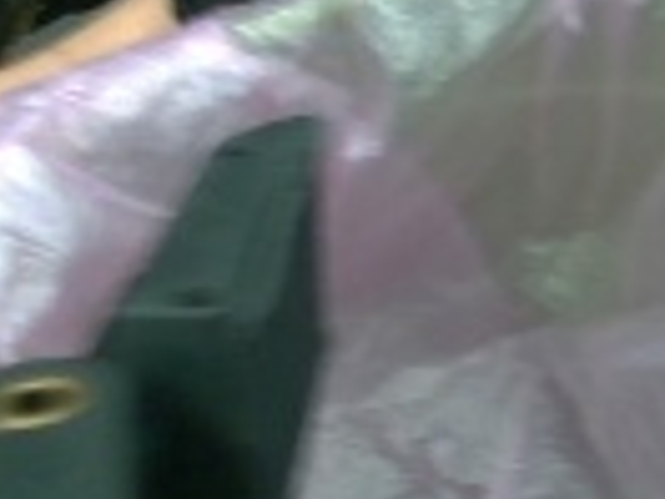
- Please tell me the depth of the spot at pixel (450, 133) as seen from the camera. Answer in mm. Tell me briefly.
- Measured from the camera, the spot at pixel (450, 133) is 219 mm away.
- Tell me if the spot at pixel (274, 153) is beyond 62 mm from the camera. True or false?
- true
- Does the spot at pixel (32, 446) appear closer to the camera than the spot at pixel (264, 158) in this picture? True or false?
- true
